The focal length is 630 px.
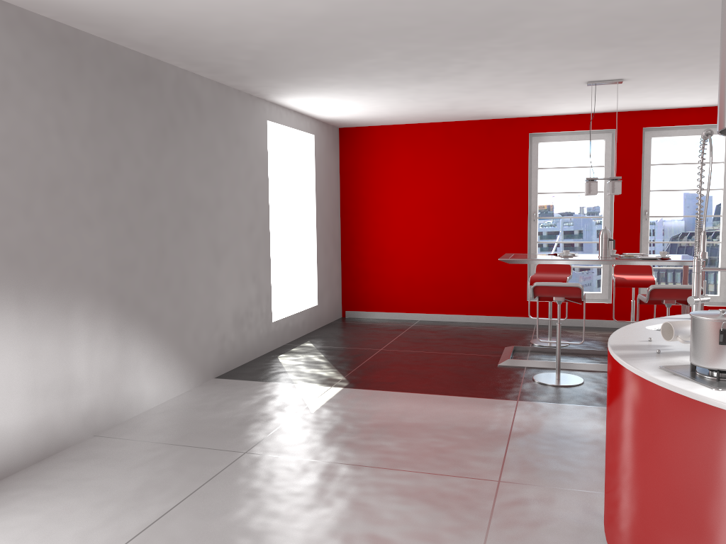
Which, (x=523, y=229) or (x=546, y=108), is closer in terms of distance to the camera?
(x=546, y=108)

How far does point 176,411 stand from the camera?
15.1 ft

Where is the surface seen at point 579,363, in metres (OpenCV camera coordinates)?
(1.97, 0.83, 5.71)

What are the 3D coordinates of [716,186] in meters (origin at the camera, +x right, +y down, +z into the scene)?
(4.13, -1.00, 7.34)

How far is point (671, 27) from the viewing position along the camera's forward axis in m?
4.06

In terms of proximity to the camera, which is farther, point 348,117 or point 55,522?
point 348,117

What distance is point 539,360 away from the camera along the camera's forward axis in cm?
582

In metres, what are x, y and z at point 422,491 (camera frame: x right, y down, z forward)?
(0.30, 1.13, 3.22)

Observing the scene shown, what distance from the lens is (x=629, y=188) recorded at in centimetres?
751

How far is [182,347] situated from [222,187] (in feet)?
4.90

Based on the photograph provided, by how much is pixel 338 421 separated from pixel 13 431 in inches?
77.4

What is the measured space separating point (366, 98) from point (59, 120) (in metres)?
3.30

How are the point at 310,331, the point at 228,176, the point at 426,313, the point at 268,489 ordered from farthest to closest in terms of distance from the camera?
1. the point at 426,313
2. the point at 310,331
3. the point at 228,176
4. the point at 268,489

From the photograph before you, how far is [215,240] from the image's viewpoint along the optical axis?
18.1ft

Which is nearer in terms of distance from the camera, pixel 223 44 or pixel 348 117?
pixel 223 44

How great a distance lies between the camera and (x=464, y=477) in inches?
134

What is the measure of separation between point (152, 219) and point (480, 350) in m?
3.54

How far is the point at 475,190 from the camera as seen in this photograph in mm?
8056

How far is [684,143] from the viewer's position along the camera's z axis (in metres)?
7.40

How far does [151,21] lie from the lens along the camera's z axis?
3799 mm

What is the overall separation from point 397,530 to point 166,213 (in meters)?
3.07

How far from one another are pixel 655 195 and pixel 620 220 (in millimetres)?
503

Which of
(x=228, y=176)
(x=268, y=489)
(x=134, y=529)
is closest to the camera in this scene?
(x=134, y=529)
